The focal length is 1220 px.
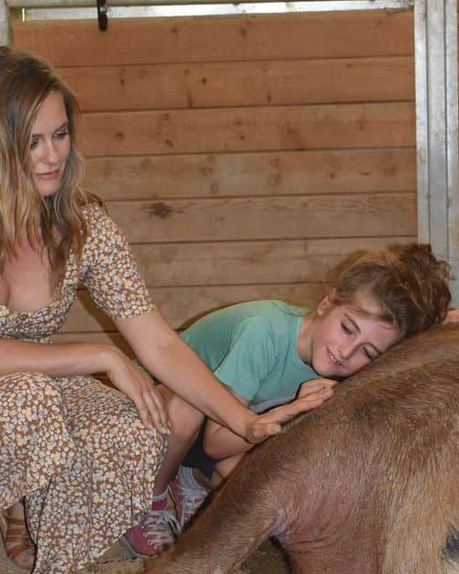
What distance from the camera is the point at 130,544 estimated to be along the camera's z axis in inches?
143

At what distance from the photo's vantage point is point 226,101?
211 inches

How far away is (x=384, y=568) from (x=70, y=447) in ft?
2.98

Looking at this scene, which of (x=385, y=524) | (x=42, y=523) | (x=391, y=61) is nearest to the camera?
(x=385, y=524)

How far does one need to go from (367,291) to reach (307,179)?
206 cm

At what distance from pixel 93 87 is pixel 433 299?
95.5 inches

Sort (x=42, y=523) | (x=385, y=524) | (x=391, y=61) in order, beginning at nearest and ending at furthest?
(x=385, y=524) < (x=42, y=523) < (x=391, y=61)

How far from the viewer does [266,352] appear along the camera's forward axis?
3560 millimetres

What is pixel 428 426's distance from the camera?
2.84 m

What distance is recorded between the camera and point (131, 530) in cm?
362

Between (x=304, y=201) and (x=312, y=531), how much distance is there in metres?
2.55

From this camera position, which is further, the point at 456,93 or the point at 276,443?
the point at 456,93

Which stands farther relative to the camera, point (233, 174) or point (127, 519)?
point (233, 174)

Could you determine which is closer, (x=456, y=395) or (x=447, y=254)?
(x=456, y=395)

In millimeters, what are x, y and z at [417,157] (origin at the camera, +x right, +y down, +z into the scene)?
(817, -562, 5349)

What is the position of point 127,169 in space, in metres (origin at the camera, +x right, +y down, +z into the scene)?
(-0.44, -0.51, 5.41)

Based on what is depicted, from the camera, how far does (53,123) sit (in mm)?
3270

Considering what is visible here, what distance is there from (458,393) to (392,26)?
9.04 feet

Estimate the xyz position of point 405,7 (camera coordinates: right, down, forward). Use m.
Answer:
(0.75, -1.19, 5.30)

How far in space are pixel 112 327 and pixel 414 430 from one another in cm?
276

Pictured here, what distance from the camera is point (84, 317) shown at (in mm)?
5469

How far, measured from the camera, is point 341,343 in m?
3.35

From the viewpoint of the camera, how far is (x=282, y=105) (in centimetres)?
537
